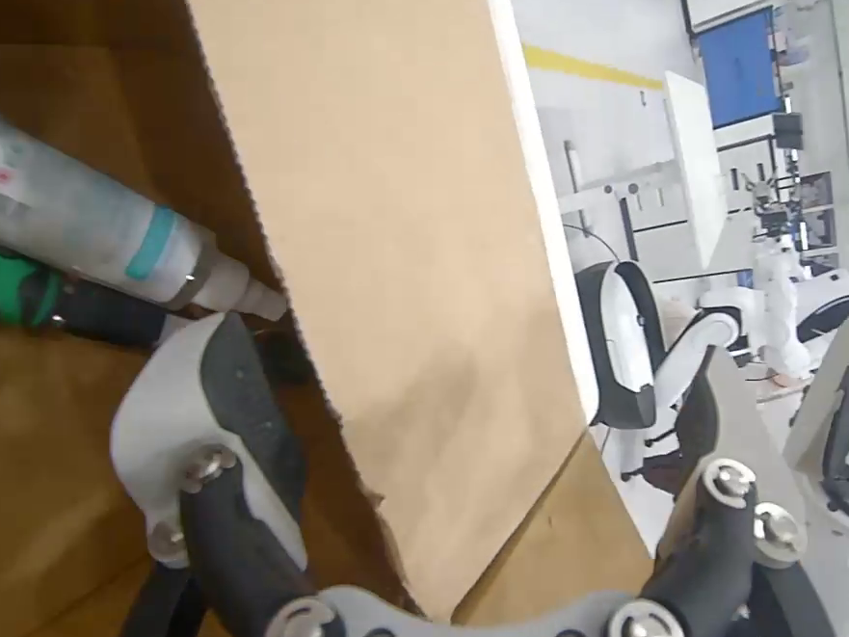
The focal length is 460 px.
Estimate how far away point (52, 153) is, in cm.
15.1
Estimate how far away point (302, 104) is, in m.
0.104
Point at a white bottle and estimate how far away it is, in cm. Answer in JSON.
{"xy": [60, 204], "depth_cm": 15.0}
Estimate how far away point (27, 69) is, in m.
0.172
